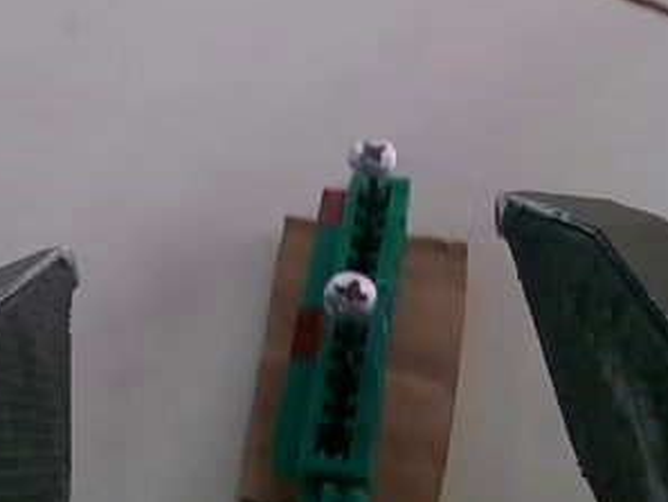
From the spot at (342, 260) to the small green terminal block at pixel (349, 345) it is 0.013 m.
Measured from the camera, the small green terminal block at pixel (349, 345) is 0.117 m away.
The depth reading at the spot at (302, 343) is 0.121 m.
